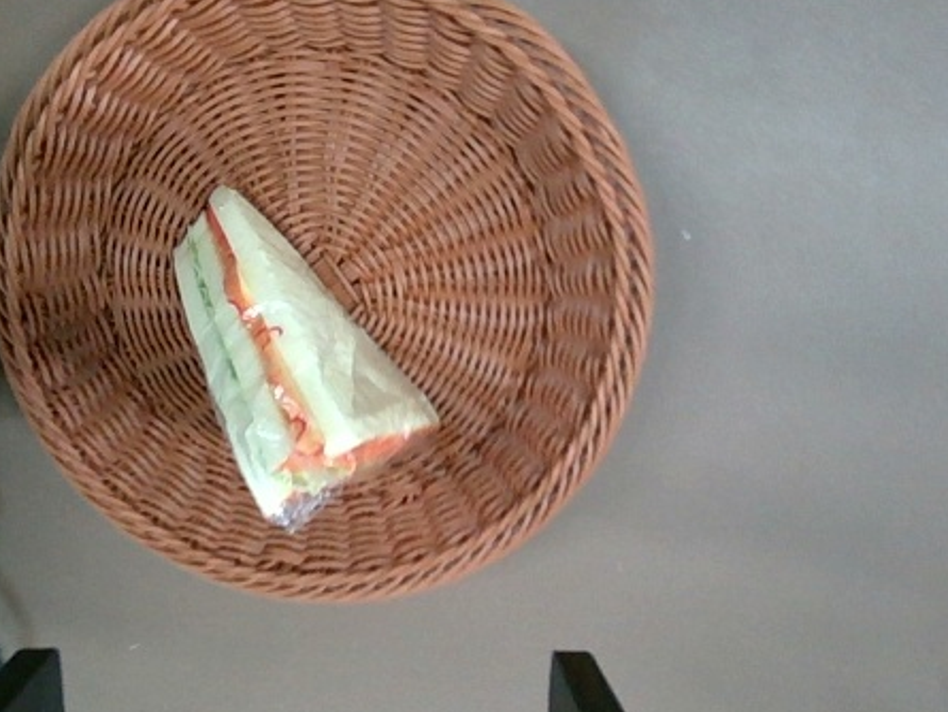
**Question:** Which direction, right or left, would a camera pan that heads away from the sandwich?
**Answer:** right

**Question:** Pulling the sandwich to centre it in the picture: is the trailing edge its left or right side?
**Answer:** left

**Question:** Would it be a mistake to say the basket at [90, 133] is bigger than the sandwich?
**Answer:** no

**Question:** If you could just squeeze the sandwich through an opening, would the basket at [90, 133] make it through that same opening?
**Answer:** no

